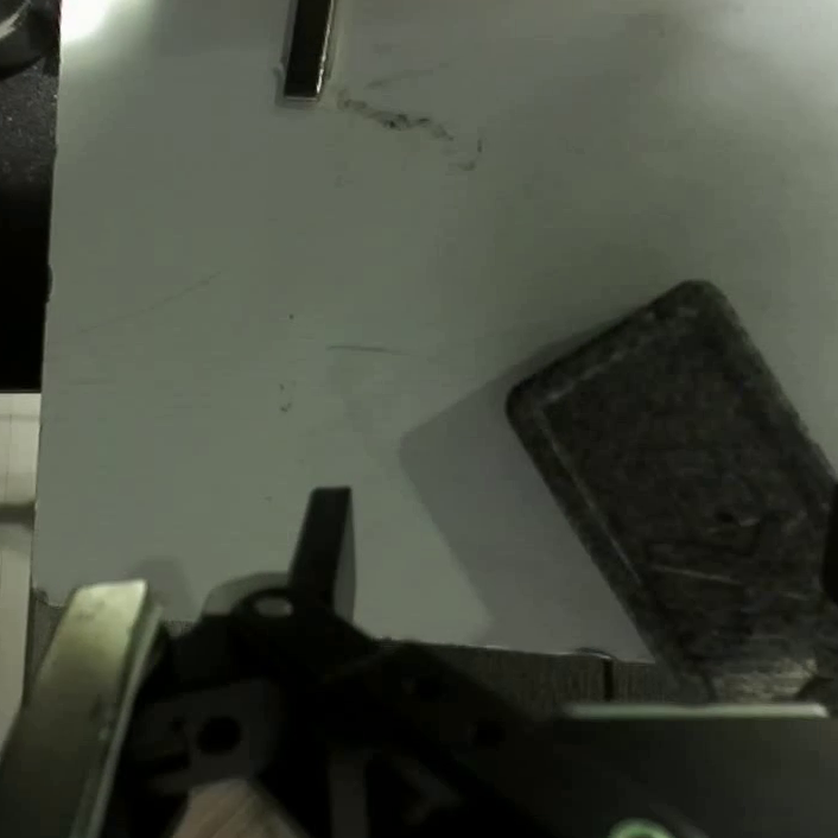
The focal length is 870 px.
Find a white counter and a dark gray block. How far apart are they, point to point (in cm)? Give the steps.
White counter: pixel (191, 427), depth ≈ 22.3 cm
Dark gray block: pixel (677, 476), depth ≈ 17.6 cm
Difference in the image plane ≈ 11.2 cm
Depth difference = 22.3 − 17.6 = 4.7 cm
Straight-line distance = √(difference in the image plane² + depth difference²) = √(11.2² + 4.7²) = 12.1 cm
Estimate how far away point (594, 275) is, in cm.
20.7
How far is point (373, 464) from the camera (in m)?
0.21
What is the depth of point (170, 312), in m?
0.23
